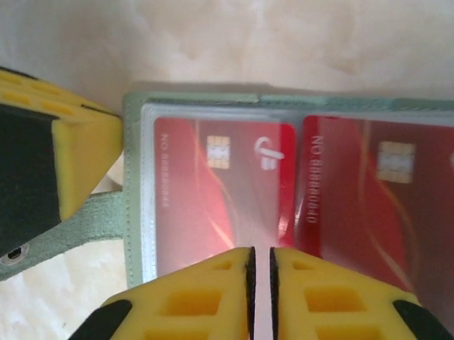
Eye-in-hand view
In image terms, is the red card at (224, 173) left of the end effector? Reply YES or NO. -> YES
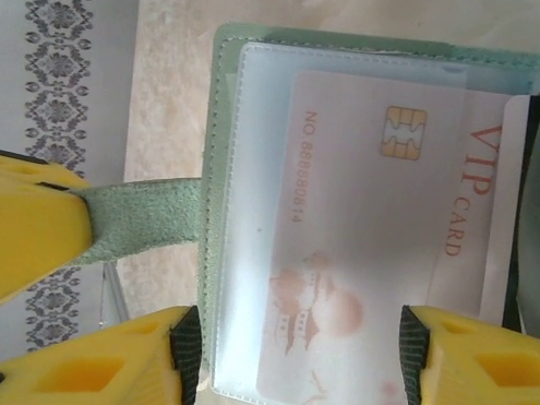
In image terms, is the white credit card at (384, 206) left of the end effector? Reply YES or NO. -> NO
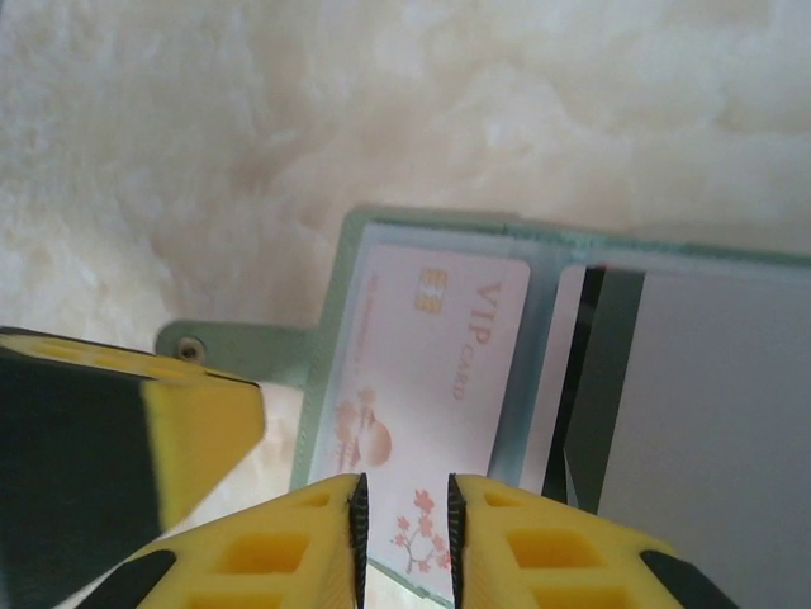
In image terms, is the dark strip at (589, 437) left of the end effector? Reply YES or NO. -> NO
